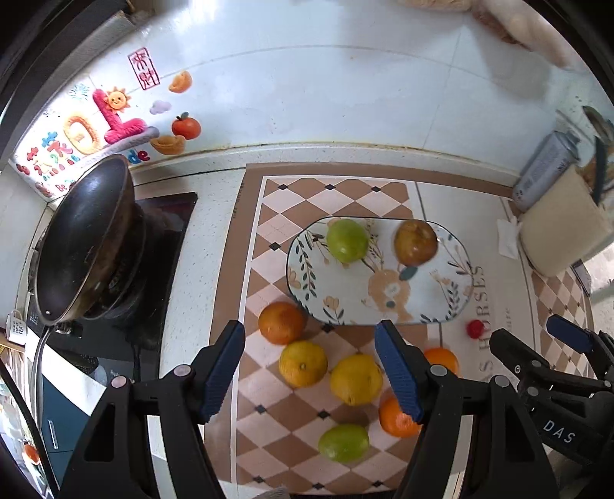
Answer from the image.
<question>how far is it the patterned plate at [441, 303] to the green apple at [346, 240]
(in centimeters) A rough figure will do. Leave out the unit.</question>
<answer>17</answer>
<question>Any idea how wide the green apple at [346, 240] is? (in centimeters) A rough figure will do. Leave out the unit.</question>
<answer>6</answer>
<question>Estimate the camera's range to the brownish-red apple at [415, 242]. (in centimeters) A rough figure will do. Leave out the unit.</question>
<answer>28</answer>
